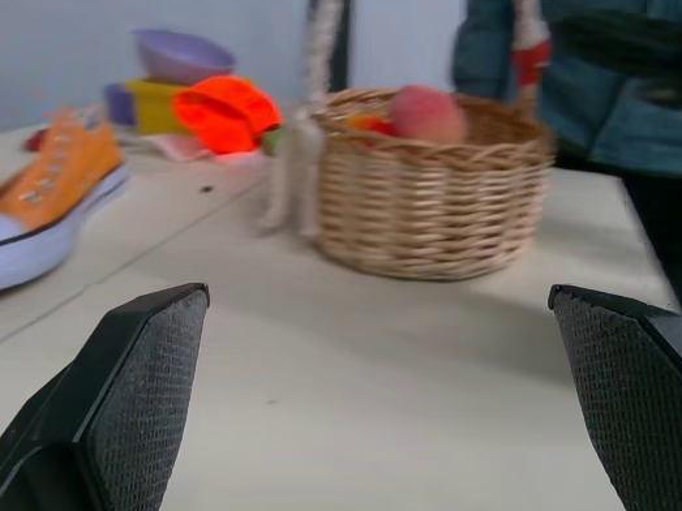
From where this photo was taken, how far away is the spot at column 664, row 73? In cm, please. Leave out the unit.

28.9

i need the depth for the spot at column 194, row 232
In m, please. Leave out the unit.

0.415

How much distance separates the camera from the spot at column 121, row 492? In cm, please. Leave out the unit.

6.3

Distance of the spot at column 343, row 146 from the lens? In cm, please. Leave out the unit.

34.2

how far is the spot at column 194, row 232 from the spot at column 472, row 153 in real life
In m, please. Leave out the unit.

0.225

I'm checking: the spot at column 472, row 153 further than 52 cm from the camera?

no

